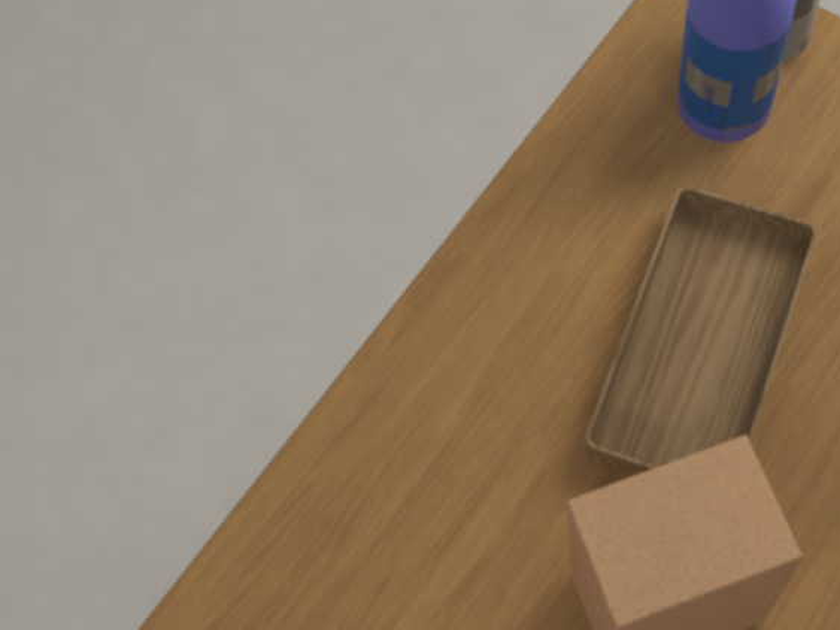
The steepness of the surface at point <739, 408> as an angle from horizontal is 0°.
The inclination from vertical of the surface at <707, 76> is 0°.
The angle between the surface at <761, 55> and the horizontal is 90°.
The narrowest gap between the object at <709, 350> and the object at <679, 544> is 0.7 cm.
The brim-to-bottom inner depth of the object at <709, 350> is 2.5 cm.
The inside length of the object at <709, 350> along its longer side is 18.2 cm.
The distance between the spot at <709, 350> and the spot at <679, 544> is 22.3 cm.
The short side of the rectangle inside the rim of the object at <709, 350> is 8.8 cm.
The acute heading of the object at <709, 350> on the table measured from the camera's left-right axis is 67°.
